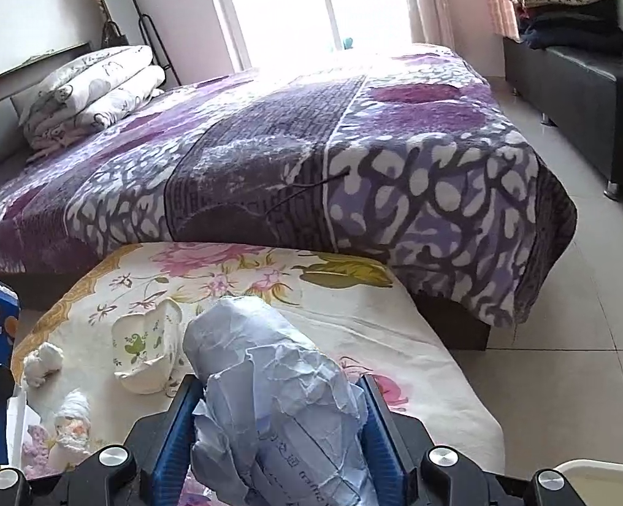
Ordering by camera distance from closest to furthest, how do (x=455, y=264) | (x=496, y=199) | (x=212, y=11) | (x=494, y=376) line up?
1. (x=496, y=199)
2. (x=455, y=264)
3. (x=494, y=376)
4. (x=212, y=11)

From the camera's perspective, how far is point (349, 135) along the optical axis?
1.727 ft

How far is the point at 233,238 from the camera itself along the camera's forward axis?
0.541m

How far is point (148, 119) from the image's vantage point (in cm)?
126.9

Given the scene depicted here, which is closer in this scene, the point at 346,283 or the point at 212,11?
the point at 346,283

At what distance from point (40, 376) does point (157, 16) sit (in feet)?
9.157

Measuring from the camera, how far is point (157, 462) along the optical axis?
70 millimetres

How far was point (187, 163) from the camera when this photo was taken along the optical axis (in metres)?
0.591

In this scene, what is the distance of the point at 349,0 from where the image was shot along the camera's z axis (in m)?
2.055

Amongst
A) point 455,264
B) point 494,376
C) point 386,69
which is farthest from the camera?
point 386,69

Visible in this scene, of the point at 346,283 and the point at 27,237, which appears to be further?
the point at 27,237

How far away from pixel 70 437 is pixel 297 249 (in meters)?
0.369

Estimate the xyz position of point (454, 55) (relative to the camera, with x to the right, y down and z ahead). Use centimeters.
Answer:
(53.3, -73.3, 118.7)

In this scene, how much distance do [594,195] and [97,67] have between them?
2.070 m

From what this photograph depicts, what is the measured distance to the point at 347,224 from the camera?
480 millimetres

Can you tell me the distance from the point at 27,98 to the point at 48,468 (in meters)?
2.051

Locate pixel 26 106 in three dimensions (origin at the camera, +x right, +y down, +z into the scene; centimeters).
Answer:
(-135.8, -77.0, 136.3)

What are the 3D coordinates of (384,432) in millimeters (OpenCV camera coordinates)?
(19, 44, 86)

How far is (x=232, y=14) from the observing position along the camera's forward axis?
7.286ft

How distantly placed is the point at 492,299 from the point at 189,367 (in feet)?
1.139

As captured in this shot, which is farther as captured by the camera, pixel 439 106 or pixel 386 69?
pixel 386 69

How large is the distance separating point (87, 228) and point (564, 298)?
962 mm

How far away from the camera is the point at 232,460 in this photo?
0.286ft
